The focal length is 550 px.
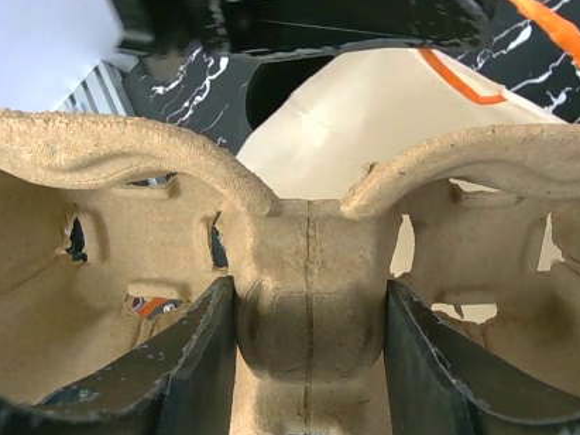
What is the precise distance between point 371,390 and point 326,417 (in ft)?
0.044

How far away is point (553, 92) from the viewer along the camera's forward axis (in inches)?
17.80

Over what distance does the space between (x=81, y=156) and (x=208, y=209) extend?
0.042 metres

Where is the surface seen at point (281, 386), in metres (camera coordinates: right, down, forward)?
(-0.002, 0.042, 0.139)

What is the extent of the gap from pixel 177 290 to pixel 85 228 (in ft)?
0.105

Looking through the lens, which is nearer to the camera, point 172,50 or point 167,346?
point 167,346

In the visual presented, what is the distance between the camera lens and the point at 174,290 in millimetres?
167

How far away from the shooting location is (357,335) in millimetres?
130

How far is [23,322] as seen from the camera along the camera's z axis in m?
0.156

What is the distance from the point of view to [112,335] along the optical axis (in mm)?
171

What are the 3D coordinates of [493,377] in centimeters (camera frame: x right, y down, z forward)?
(3.0, 2.4, 8.0)

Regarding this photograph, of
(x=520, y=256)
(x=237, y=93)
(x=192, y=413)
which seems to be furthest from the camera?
(x=237, y=93)

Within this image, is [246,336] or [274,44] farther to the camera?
[274,44]

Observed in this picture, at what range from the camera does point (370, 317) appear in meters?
0.130

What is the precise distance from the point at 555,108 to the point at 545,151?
38.6cm

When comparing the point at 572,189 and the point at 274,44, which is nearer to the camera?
the point at 572,189

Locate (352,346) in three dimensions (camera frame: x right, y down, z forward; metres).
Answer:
(0.015, 0.031, 0.131)

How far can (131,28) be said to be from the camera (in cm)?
15.8

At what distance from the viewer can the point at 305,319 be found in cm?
12.7

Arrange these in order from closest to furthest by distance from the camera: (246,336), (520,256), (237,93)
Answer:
(246,336) → (520,256) → (237,93)

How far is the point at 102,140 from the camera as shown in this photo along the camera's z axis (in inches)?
4.55

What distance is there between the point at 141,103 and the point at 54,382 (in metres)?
0.628

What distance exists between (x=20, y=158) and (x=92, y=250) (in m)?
0.051
